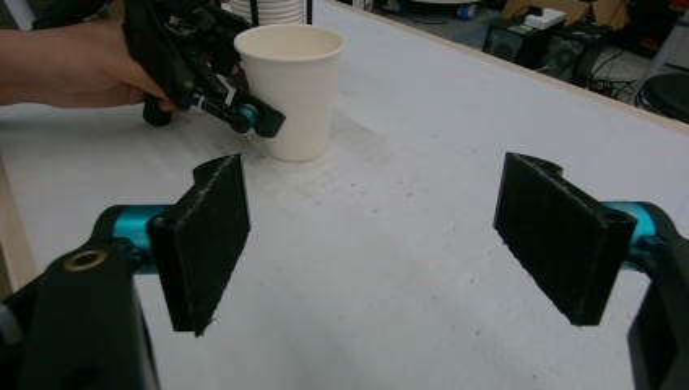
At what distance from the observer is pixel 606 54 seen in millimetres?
2015

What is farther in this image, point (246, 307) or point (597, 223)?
point (246, 307)

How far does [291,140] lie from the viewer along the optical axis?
0.278m

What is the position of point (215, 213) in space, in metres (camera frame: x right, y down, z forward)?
(-0.032, 0.005, 0.088)

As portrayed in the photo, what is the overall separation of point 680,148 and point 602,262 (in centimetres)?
37.0

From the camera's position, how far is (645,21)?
209.7 cm

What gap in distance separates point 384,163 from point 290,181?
0.080m

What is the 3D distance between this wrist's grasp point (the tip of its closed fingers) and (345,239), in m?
0.125

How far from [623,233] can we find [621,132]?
35.9 cm

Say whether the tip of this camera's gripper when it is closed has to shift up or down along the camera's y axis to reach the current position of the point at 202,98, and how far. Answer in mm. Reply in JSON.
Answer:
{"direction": "up", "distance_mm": 72}

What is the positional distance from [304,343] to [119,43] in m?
0.245

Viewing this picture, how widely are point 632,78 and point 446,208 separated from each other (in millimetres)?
2239

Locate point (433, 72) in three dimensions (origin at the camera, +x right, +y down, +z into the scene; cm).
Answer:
(11.0, -15.1, 43.5)

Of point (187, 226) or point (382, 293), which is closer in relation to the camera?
point (187, 226)

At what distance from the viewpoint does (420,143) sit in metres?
0.319

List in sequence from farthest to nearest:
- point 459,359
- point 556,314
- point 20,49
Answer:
point 20,49 → point 556,314 → point 459,359

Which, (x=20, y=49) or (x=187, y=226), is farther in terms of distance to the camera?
(x=20, y=49)

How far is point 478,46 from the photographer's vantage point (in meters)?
2.366

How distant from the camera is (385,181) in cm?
28.0

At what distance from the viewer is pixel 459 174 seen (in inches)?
11.35

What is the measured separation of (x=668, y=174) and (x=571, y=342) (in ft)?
0.695

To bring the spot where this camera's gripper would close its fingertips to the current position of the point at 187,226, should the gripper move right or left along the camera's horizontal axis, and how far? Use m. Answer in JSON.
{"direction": "left", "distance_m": 0.042}

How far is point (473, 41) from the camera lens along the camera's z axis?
2437 millimetres

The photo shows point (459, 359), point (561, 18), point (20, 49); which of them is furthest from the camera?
point (561, 18)

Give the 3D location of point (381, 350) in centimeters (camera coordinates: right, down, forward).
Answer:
(1.9, 8.1, 18.2)

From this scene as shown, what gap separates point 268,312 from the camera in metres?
0.196

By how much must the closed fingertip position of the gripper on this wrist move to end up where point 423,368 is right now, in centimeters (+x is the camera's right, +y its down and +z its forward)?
(3.1, 8.0, 6.4)
